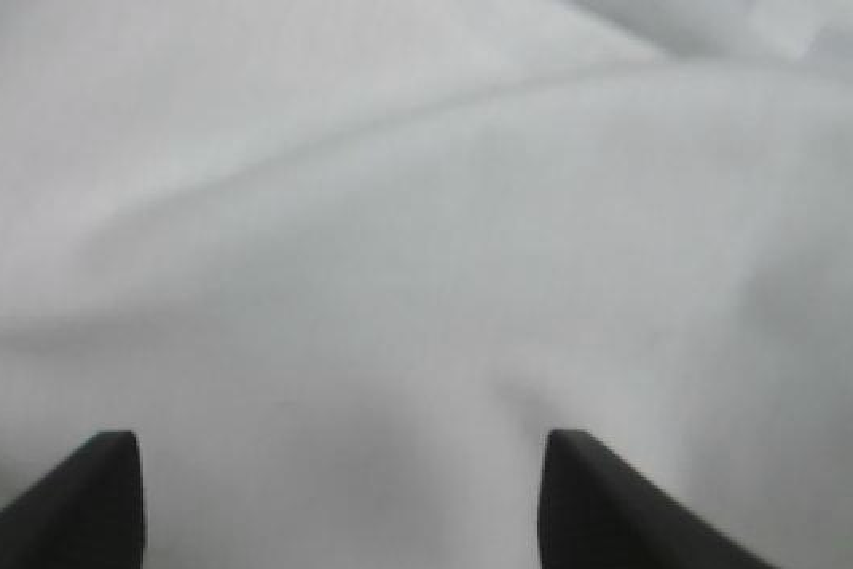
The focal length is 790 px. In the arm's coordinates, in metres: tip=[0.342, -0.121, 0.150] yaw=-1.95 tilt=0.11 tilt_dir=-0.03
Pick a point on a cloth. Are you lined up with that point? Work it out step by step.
Cloth: pixel (335, 215)
Where the gripper would land: (354, 380)
Error right in the picture: about -0.003 m
Error up in the picture: about 0.033 m
Picture right, in the arm's axes = (cos(yaw), sin(yaw)) = (cos(-1.95), sin(-1.95)) = (-0.370, -0.929)
Picture up, in the arm's axes = (-sin(yaw), cos(yaw)) = (0.929, -0.370)
Move = error right * picture right + error up * picture up = -0.003 * (-0.370, -0.929) + 0.033 * (0.929, -0.370) = (0.032, -0.009) m
Target = tip + move = (0.342, -0.121) + (0.032, -0.009) = (0.374, -0.130) m
Distance to move = sqrt(0.032^2 + (-0.009)^2) = 0.033 m
Lined up (within 0.02 m)? 0.033 >= 0.02, so no
